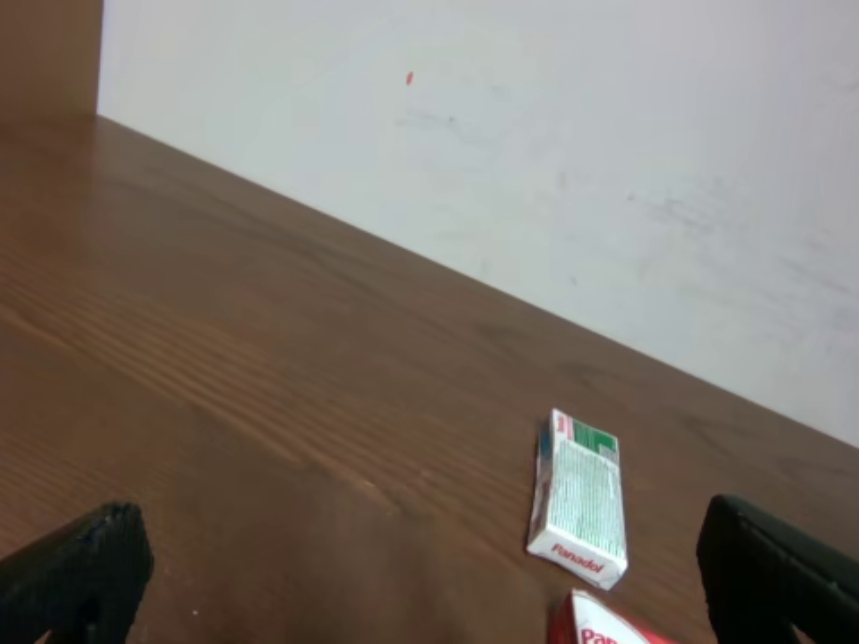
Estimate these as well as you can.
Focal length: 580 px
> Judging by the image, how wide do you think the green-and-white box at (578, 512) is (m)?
0.052 m
